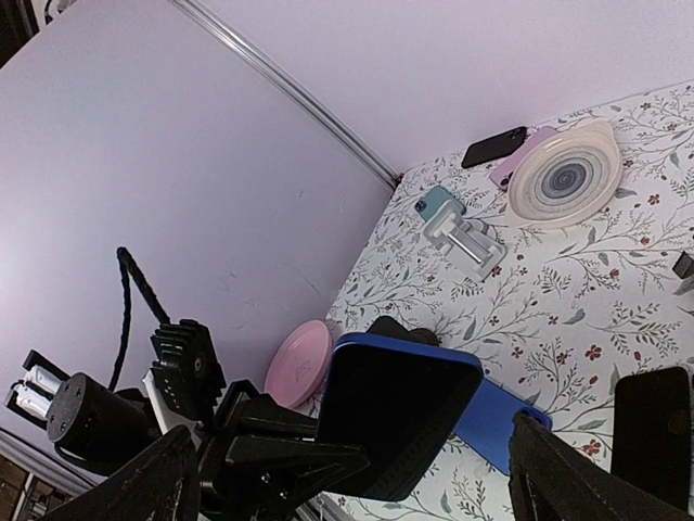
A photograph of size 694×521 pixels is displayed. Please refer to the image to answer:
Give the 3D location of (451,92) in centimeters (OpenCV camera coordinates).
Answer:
(20.0, -32.0, 64.9)

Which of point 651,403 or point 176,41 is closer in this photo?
point 651,403

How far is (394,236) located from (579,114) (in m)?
0.438

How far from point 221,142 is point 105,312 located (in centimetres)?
43.3

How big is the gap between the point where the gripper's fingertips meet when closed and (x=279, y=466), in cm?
11.8

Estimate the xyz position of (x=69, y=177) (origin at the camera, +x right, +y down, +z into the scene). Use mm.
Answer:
(-553, -160, 578)

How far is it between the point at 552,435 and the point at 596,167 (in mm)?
475

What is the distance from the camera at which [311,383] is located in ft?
2.025

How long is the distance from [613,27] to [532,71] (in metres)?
0.166

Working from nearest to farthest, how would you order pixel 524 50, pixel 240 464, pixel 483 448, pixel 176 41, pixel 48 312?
pixel 240 464
pixel 483 448
pixel 524 50
pixel 48 312
pixel 176 41

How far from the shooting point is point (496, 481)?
0.299 metres

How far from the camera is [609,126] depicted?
15.96 inches

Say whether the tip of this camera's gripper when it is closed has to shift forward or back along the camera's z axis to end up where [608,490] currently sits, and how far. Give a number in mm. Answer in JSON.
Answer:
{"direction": "back", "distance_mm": 42}

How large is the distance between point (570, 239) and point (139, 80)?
855 millimetres

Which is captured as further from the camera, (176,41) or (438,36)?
(176,41)

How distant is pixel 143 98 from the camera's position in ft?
2.165

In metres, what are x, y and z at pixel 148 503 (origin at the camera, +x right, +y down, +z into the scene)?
(-0.048, 0.058, 0.066)

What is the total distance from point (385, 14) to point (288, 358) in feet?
2.299

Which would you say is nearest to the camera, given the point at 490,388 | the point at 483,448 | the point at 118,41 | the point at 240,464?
the point at 240,464

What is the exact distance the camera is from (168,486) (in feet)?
0.249

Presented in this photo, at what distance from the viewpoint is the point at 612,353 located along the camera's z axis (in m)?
0.286

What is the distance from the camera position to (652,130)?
0.369 m

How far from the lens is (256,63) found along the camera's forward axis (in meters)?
0.788

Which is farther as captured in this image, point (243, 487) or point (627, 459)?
point (627, 459)

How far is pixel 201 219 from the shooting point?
0.726 metres

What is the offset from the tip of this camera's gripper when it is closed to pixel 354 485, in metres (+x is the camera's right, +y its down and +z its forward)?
(0.002, 0.091, 0.110)

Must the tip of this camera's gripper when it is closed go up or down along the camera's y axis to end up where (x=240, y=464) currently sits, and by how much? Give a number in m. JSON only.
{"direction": "down", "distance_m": 0.064}
